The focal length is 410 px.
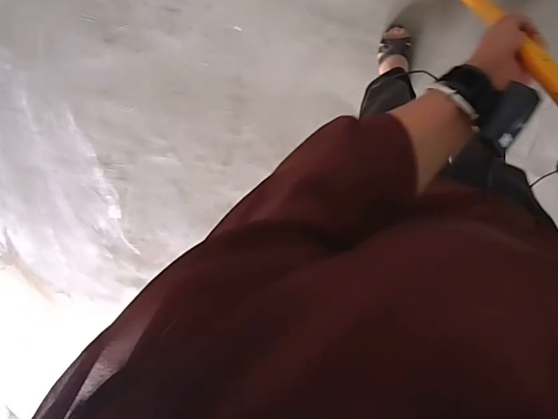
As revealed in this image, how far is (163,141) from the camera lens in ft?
4.82

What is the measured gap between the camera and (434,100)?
0.34 m

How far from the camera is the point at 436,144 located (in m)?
0.33

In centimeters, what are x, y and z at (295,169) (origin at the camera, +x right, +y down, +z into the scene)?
(1.3, -3.3, 33.8)

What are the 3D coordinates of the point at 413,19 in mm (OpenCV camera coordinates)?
(386, -568, 1084)

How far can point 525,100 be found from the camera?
12.20 inches

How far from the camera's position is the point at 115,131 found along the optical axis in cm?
150.0

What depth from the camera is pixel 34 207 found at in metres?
1.92

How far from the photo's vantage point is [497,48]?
349 millimetres

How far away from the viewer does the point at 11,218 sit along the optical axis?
81.26 inches

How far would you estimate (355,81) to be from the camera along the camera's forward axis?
1172mm
